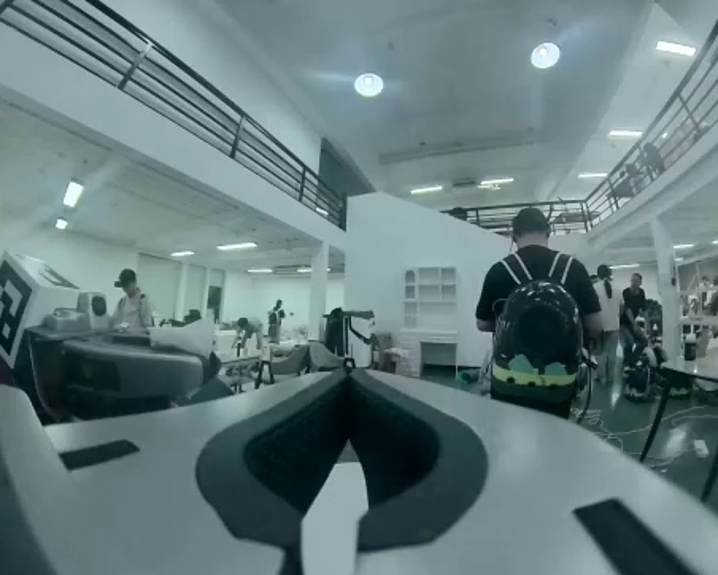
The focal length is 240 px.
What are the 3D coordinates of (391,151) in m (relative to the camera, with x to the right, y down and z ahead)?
(1.258, -4.941, 7.845)

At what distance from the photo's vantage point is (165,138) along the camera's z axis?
2.155 meters

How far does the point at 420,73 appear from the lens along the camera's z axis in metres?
4.641

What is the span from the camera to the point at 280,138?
4.438 meters

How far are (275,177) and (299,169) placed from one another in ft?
3.103

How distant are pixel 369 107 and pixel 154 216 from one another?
6380mm

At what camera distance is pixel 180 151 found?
7.774 feet

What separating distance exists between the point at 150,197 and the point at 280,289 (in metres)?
6.747

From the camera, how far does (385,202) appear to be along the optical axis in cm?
599.7

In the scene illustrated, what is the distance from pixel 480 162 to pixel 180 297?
13.073 m

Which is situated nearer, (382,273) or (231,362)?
(231,362)

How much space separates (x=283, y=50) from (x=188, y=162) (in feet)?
13.037

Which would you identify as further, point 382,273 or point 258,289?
point 258,289

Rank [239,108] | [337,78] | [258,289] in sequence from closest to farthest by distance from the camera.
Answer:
1. [239,108]
2. [337,78]
3. [258,289]

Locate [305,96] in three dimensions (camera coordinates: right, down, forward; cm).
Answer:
(-139.7, -509.5, 505.8)

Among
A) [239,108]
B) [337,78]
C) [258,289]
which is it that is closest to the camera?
[239,108]

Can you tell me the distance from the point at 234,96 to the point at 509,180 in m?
11.203

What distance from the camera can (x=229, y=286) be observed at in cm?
957.1

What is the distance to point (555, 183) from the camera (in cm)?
797.1

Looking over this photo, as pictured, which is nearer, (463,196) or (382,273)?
(382,273)

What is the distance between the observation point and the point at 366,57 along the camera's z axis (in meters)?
4.159

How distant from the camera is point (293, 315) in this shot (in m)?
9.670

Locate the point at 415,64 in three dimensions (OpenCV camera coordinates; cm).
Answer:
(152.1, -547.7, 435.6)
